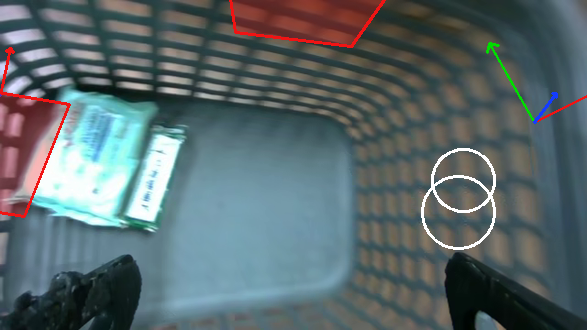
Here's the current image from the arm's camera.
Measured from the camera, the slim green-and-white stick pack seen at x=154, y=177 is twenty-eight centimetres away.
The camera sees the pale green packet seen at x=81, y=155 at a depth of twenty-six centimetres.
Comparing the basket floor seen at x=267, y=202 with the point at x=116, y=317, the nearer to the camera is the point at x=116, y=317.
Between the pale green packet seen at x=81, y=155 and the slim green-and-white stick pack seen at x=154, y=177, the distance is six centimetres.
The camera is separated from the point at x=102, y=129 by twenty-seven centimetres.
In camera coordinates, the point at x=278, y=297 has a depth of thirty-four centimetres.
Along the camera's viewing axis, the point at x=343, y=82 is thirty centimetres out.
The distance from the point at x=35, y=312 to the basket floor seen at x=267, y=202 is thirty centimetres.
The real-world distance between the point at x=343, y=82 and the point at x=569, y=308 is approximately twenty-five centimetres.
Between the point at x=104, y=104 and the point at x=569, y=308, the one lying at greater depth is the point at x=104, y=104.
